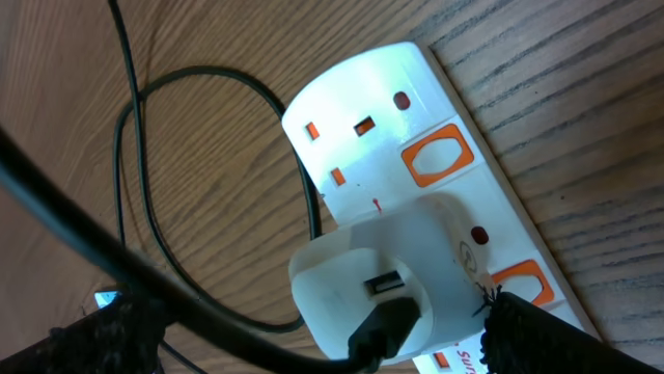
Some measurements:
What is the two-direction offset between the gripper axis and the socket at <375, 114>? right by 0.7 inches; up by 1.7 inches
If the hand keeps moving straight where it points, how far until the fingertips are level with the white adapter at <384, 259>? 0.4 inches
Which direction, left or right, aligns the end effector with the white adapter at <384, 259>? right
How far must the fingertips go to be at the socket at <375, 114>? 2.8 inches
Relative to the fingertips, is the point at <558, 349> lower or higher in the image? lower
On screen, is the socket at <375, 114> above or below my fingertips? above
